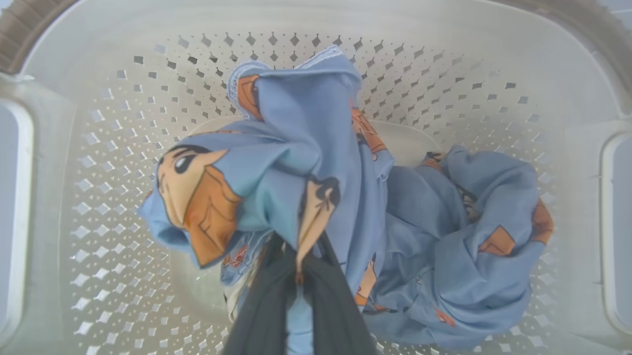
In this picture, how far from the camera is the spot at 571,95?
5.1 inches
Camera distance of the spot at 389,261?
6.3 inches
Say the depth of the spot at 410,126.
8.2 inches
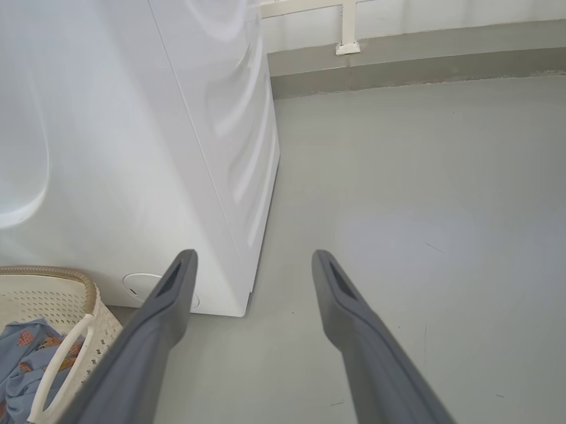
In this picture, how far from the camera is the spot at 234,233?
13.5 inches
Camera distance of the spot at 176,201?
9.3 inches
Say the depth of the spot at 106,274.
13.6 inches
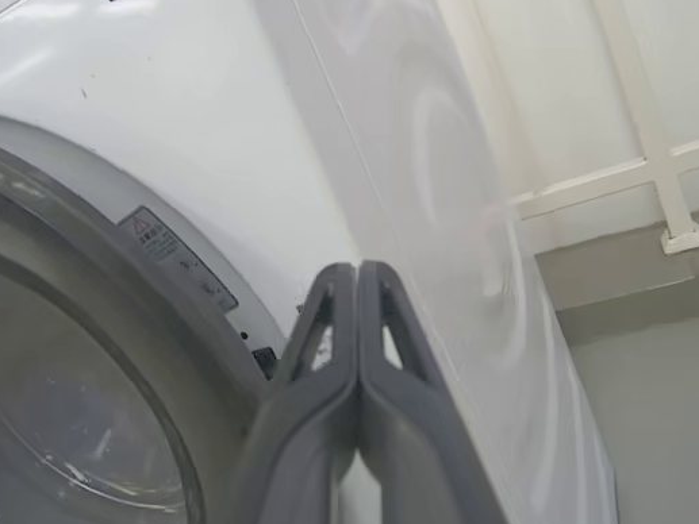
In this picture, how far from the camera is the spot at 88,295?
13.6 inches
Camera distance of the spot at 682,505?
30.3 inches
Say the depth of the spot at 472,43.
41.3 inches
